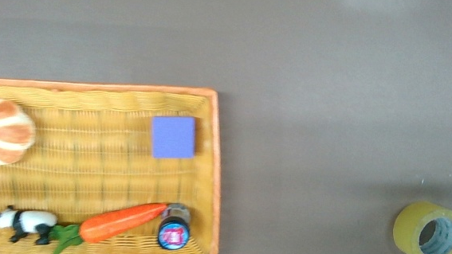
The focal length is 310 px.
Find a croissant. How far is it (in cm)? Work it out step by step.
Location: (10, 127)
Edge pixels: (3, 164), (7, 100)
Size in the image = √((7 - 3)² + (164 - 100)²) = 64 px
True size ≈ 9.5 cm
Depth = focal length × true size / size in the image = 310 × 9.5 / 64 = 46.0 cm
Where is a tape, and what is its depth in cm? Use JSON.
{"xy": [438, 250], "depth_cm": 57.2}
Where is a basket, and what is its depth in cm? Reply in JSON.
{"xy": [90, 165], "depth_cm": 50.9}
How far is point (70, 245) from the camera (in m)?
0.497
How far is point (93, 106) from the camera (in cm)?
48.7
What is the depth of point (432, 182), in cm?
59.2
